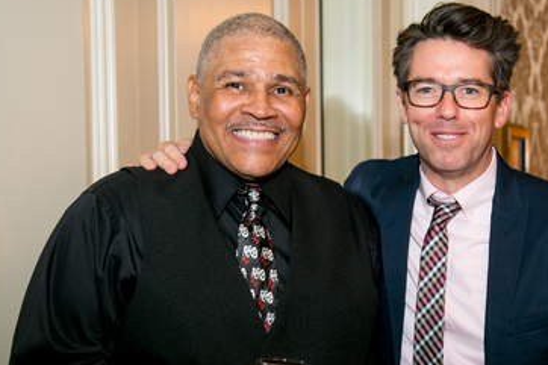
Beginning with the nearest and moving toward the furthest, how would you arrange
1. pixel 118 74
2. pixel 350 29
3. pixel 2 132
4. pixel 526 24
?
pixel 2 132
pixel 118 74
pixel 350 29
pixel 526 24

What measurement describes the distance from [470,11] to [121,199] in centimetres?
93

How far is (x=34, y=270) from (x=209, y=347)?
1.27 feet

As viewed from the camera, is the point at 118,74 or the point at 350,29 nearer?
the point at 118,74

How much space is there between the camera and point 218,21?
1951 mm

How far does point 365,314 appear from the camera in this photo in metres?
1.44

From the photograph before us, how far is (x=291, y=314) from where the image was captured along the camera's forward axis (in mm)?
1323

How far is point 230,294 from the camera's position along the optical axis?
129cm

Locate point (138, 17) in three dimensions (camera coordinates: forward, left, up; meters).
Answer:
(1.68, 0.33, 0.41)

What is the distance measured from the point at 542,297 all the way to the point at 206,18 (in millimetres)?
1182

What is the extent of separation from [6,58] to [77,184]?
31cm

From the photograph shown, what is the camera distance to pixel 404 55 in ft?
5.44

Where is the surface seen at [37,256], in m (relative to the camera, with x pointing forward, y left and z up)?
(1.45, 0.51, -0.16)

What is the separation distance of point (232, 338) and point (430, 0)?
1787 mm

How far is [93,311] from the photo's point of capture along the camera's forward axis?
1.22 metres

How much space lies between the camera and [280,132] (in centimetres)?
145

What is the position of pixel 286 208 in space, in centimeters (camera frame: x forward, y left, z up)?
(149, -3, -6)

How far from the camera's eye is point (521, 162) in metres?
3.11

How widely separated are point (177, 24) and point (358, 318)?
924mm

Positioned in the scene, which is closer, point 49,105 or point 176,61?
point 49,105

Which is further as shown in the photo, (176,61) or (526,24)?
(526,24)

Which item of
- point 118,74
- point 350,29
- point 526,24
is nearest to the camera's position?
point 118,74

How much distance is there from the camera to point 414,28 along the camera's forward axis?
163cm
